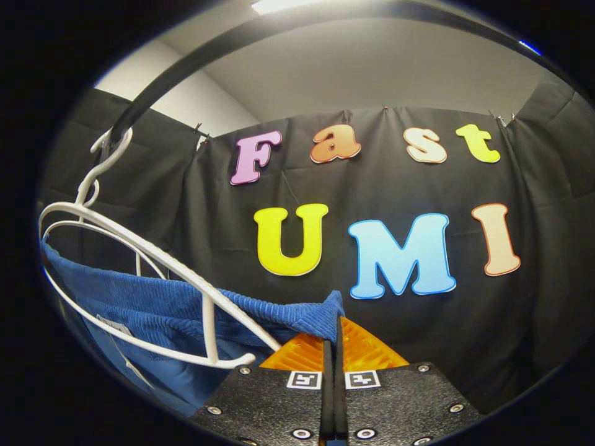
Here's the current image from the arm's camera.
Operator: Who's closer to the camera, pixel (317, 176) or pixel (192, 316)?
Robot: pixel (192, 316)
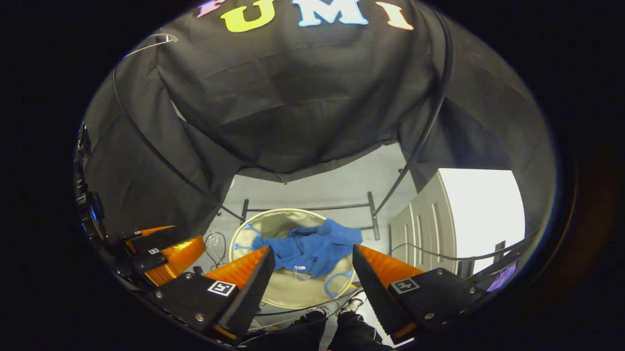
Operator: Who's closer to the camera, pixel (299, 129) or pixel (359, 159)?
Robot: pixel (299, 129)
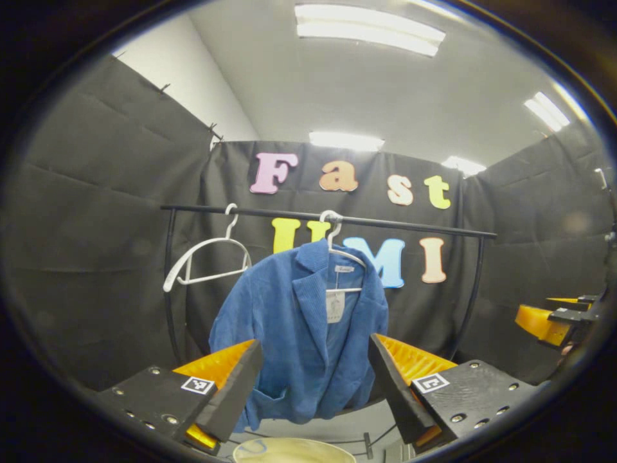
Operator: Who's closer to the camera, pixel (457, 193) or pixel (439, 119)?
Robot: pixel (457, 193)
